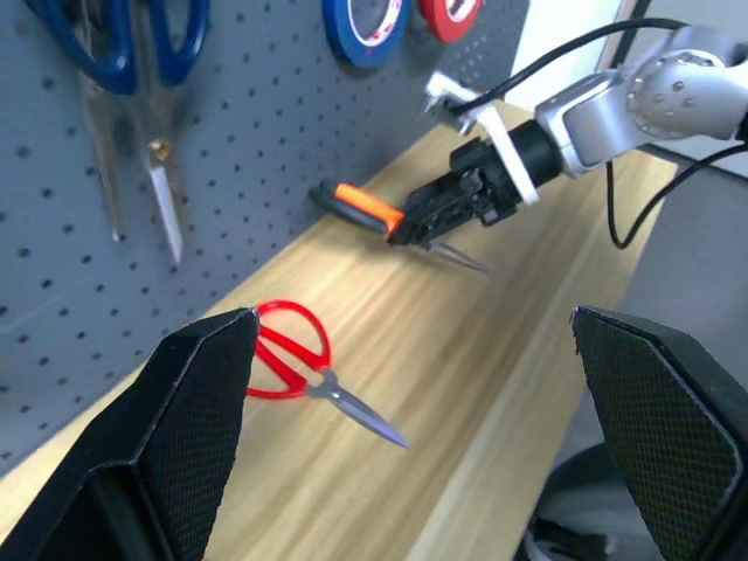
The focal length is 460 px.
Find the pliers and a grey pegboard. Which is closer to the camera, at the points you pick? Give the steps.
Pliers: at (352, 203), depth ≈ 40.1 cm
Grey pegboard: at (278, 117), depth ≈ 34.2 cm
Comparison: 34.2 < 40.1
Answer: grey pegboard
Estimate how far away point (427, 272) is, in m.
0.413
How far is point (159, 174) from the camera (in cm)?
27.3
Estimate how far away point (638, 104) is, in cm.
28.3
